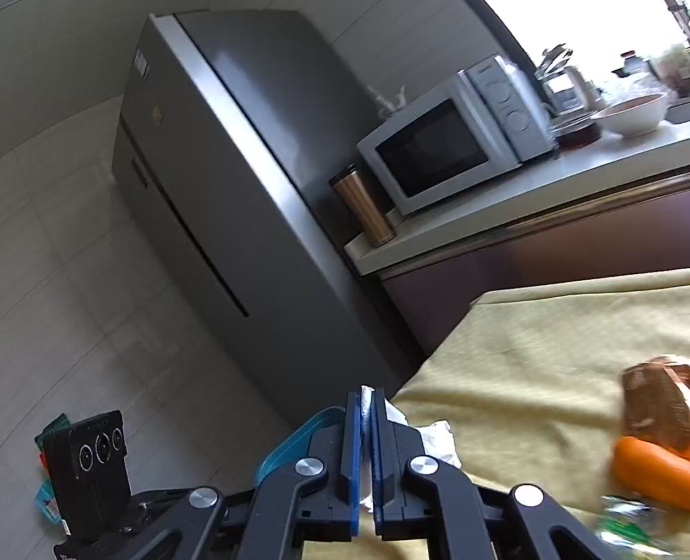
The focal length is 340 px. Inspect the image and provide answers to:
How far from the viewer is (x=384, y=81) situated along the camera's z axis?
107.4 centimetres

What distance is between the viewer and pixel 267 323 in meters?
1.09

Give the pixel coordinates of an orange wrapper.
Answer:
(661, 471)

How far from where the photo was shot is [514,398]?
0.25m

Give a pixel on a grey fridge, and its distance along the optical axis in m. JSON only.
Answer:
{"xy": [248, 185], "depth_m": 0.774}

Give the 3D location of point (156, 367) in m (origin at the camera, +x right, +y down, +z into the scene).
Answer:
(-0.851, 0.366, 1.308)

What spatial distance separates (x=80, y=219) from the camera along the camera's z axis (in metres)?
1.22

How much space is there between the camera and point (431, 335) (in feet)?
2.69

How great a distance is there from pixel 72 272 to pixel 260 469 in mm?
1329

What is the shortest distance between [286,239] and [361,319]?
26.8 centimetres

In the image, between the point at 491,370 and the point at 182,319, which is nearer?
the point at 491,370

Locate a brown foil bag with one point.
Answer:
[666, 405]

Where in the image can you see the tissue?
(432, 435)

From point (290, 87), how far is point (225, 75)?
0.21 m

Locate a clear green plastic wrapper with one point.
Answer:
[644,542]

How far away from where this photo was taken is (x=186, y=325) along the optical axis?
4.739 feet

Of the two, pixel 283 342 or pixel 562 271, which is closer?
pixel 562 271

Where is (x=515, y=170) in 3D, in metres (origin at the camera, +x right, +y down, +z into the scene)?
(0.391, -0.266, 0.689)

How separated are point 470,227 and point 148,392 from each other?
1.41m

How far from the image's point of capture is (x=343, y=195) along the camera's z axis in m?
0.80

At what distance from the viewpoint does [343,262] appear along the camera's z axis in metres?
0.83

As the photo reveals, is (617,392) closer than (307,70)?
Yes
